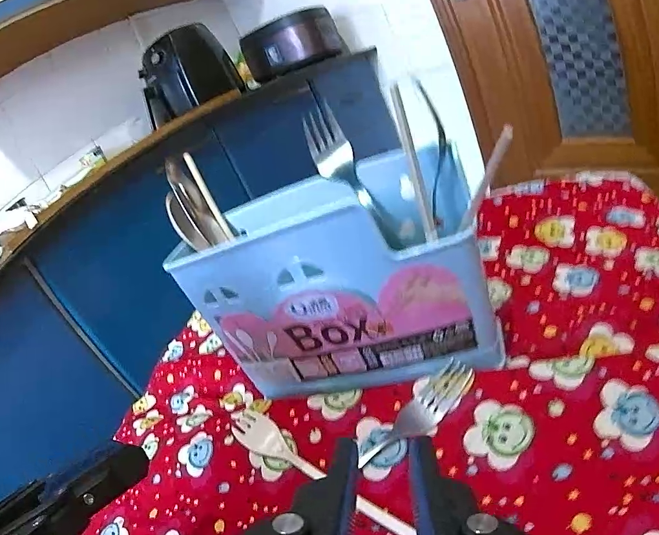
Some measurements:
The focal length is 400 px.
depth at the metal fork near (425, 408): 8.7 in
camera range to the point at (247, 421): 10.6 in
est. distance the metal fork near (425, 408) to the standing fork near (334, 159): 6.4 in
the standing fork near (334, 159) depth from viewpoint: 9.6 in
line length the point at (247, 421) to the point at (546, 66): 50.6 in
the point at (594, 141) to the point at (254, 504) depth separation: 32.8 in
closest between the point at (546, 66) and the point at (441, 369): the point at (441, 369)
